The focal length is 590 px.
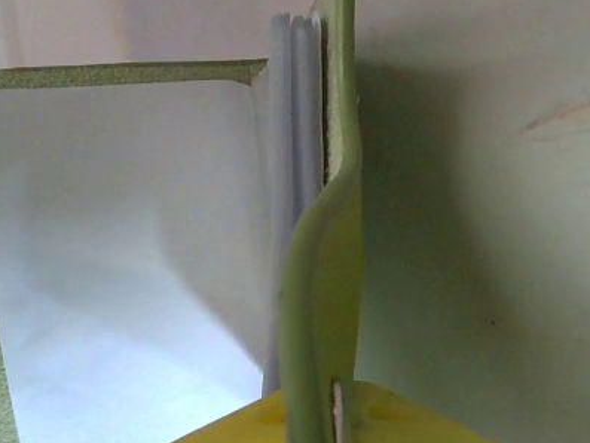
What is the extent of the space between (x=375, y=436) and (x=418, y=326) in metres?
0.054

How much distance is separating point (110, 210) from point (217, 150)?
0.085 ft

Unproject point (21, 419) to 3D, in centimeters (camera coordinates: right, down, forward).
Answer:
(-5.9, 4.3, 13.0)

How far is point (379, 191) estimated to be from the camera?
0.428 feet

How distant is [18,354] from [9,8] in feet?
2.129

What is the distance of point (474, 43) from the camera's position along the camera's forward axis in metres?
0.100

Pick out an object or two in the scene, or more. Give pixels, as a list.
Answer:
- holder [333,149]

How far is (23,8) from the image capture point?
57.9cm

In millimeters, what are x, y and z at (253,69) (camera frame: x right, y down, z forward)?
(-9, -34, 131)

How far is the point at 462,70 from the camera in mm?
103

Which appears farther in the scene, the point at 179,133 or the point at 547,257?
the point at 179,133

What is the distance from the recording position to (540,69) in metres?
0.089

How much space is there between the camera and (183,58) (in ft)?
0.734

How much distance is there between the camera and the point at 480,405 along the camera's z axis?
113mm

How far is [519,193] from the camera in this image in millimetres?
97

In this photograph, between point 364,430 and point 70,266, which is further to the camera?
point 70,266

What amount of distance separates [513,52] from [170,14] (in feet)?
0.554

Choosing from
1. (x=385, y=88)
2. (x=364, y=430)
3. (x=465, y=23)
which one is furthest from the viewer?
(x=385, y=88)
